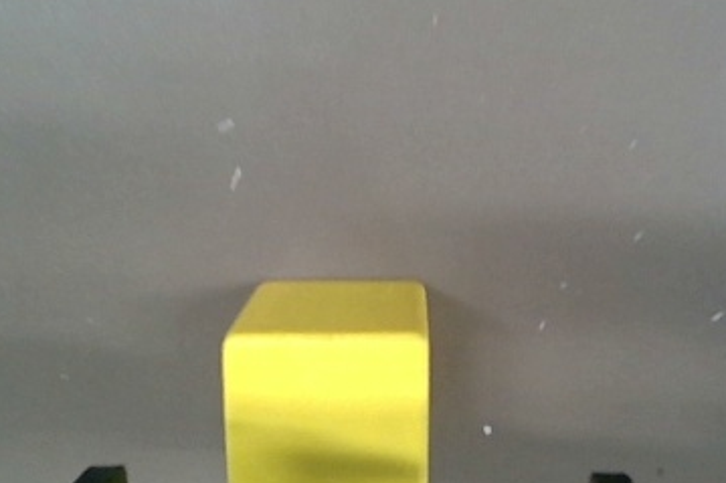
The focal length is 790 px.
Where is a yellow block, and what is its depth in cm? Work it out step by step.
Location: (324, 356)
Edges: (225, 400), (427, 400)
Size in pixels = 427 - 225 = 202 px
Real size ≈ 4.7 cm
Distance = focal length × real size / size in pixels = 790 × 4.7 / 202 = 18.4 cm
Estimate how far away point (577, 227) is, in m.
0.227
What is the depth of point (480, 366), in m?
0.235
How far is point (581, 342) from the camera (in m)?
0.233
